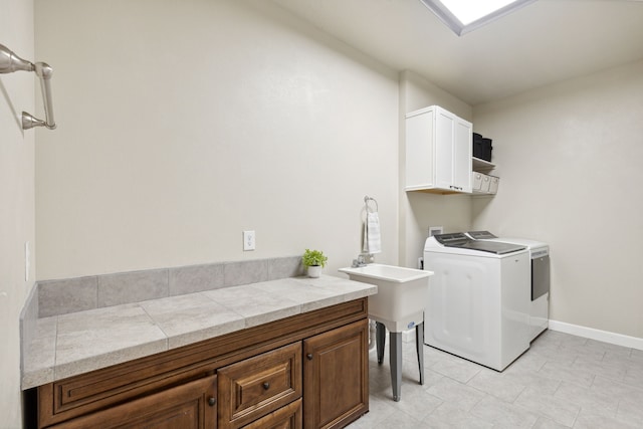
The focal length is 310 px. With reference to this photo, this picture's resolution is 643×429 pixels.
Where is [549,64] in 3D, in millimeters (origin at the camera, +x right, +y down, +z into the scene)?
(2137, -1406, 2908)

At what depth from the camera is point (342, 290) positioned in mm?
1733

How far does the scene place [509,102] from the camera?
3621mm

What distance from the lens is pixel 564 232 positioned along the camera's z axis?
3.25m

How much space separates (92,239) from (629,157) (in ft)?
13.9

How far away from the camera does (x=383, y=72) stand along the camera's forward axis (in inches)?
112

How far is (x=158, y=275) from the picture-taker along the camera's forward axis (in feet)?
5.04

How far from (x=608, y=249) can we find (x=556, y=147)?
44.7 inches

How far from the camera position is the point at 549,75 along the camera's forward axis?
3131 mm

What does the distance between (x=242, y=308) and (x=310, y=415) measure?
660mm

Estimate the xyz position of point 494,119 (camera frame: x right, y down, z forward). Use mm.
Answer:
(2100, -1157, 3752)

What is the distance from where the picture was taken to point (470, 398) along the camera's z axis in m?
2.07

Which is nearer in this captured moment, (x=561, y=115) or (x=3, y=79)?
(x=3, y=79)

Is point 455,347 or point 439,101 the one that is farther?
point 439,101

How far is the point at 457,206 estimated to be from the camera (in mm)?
3707

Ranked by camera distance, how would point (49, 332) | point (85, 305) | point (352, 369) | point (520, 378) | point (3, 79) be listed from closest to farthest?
point (3, 79) < point (49, 332) < point (85, 305) < point (352, 369) < point (520, 378)

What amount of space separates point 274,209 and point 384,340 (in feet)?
4.64

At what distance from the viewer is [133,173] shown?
149 cm

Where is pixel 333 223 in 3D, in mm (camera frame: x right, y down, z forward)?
(89, 70, 2395)

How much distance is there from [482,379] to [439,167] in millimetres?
1724

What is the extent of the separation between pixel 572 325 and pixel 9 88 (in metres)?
4.40

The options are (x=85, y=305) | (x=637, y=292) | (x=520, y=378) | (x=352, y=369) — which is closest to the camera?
(x=85, y=305)

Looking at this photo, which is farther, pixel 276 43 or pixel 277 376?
pixel 276 43
